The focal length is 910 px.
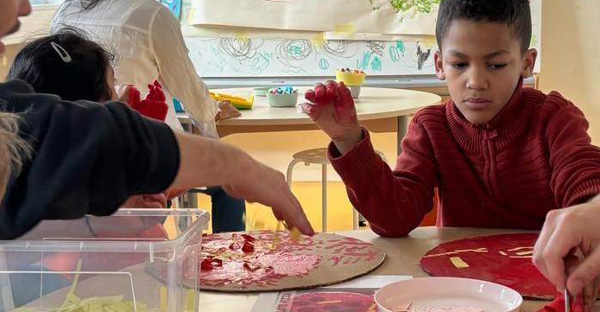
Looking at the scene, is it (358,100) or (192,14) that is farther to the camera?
(192,14)

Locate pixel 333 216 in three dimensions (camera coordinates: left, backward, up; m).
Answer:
(-0.19, -5.02, -0.34)

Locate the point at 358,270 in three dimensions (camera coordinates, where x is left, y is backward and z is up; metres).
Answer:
(-0.10, -1.59, -0.20)

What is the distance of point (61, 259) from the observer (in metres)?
1.30

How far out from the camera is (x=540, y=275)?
1.52 m

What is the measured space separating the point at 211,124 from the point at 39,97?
232cm

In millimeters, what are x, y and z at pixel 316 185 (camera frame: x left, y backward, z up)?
(-106, -5774, -188)

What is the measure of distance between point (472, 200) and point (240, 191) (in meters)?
0.90

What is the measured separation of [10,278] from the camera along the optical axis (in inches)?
52.2

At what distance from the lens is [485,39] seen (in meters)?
2.03

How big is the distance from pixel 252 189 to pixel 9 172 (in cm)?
44

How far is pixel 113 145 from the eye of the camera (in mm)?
1134

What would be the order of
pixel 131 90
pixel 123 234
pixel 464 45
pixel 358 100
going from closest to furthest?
pixel 123 234 → pixel 464 45 → pixel 131 90 → pixel 358 100

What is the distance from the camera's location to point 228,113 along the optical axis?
3.58 m

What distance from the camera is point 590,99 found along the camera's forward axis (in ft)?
17.5

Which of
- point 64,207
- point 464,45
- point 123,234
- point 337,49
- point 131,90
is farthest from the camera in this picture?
point 337,49

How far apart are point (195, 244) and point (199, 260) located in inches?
5.7

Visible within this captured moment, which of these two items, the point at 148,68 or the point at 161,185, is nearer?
the point at 161,185

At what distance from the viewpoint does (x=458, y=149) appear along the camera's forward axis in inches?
83.7

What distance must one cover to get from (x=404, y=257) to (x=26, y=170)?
0.81m

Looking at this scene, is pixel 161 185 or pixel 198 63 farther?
pixel 198 63

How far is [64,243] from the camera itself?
128 centimetres

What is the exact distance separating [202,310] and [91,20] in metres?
2.09
